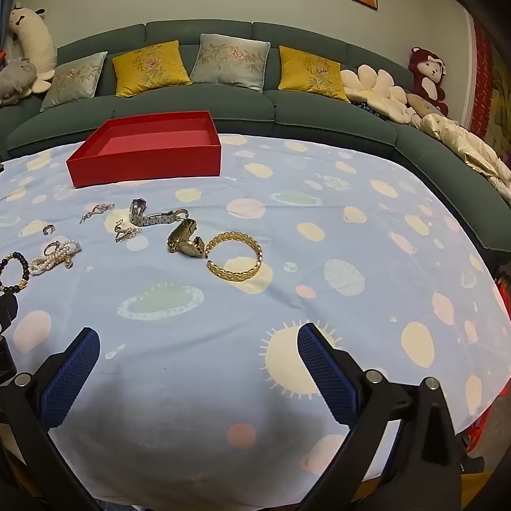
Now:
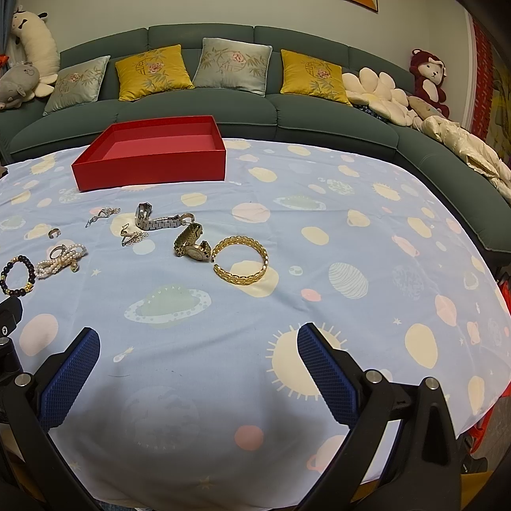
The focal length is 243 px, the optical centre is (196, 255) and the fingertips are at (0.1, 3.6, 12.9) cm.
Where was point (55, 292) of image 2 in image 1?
[49, 289]
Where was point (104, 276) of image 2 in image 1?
[98, 273]
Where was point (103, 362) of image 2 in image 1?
[100, 361]
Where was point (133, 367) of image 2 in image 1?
[126, 364]
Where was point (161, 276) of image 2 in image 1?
[154, 273]
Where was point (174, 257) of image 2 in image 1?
[167, 253]
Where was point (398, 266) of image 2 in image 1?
[395, 263]
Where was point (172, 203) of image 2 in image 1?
[166, 199]
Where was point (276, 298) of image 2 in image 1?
[270, 294]
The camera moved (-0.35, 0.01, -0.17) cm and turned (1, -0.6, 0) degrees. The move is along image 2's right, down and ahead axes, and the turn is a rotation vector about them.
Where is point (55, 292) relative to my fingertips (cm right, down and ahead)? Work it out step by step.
In image 1: (49, 289)
Lens distortion: too large to triangulate
Estimated depth ≈ 21.9 cm
Right of the camera ≈ -14.6 cm
Down from the camera ≈ 3.9 cm
From the fingertips = (right, down, depth) - fingertips = (-14.6, 3.9, 21.9) - (0.1, 3.6, 12.9) = (-14.7, 0.3, 9.0) cm
If I closed now, would that point be between the fingertips? no
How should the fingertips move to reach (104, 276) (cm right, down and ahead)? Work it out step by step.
In image 1: (98, 273)
Lens distortion: small
Without the rotation = (98, 273) rotated by (-1, 0.6, 0) degrees = (101, 277)
Shift in x = 101 - 104 = -3 px, too small to triangulate
Estimated depth ≈ 23.3 cm
Right of the camera ≈ -9.3 cm
Down from the camera ≈ 2.2 cm
From the fingertips = (right, down, depth) - fingertips = (-9.3, 2.2, 23.3) - (0.1, 3.6, 12.9) = (-9.4, -1.4, 10.4) cm
If I closed now, would that point be between the fingertips? no
